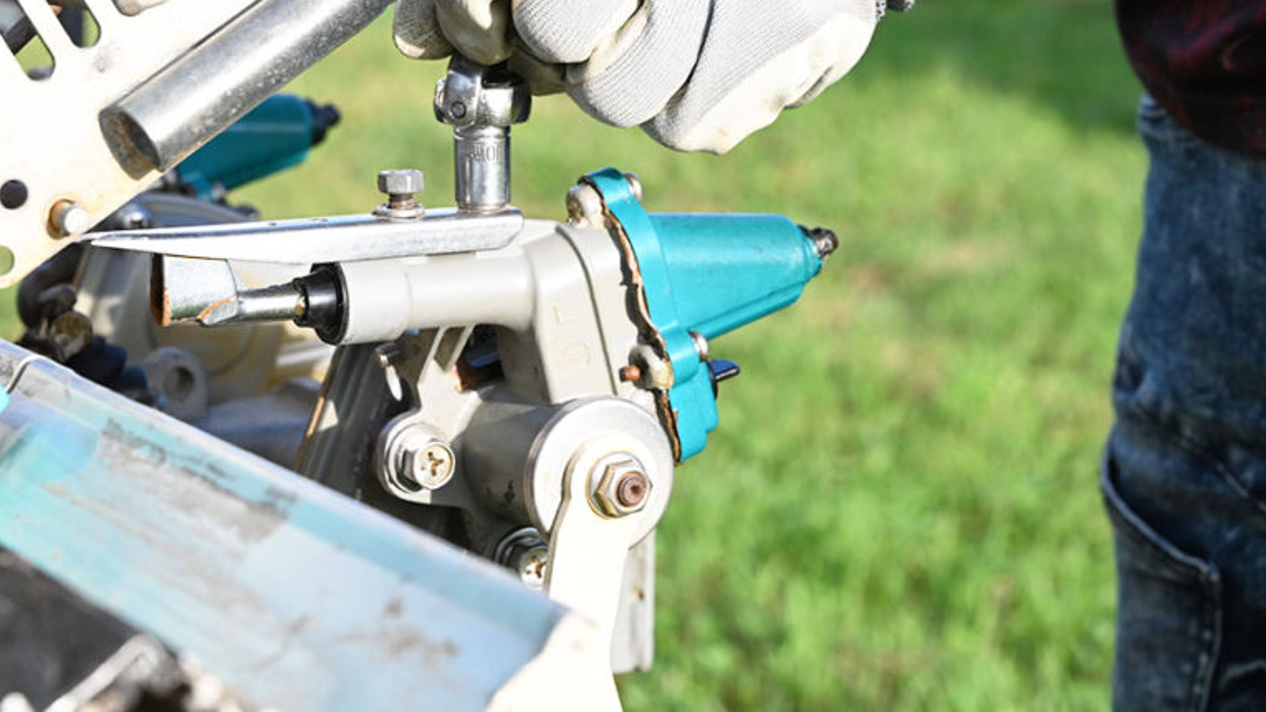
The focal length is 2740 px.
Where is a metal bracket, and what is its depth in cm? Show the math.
Position in the image: (323, 239)
Edges: (90, 239), (520, 229)
Size in pixels = √((520 - 90)² + (239 - 229)²) = 430 px
Physical size ≈ 11.4 cm
Depth = focal length × physical size / size in pixels = 2740 × 11.4 / 430 = 72.6 cm
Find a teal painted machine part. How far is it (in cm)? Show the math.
Position in the image: (707, 285)
Edges: (704, 214), (704, 447)
Size in pixels = 447 - 214 = 233 px
Physical size ≈ 6.8 cm
Depth = focal length × physical size / size in pixels = 2740 × 6.8 / 233 = 80.0 cm
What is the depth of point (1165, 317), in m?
0.99
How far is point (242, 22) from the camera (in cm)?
67.5
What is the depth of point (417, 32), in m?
0.78
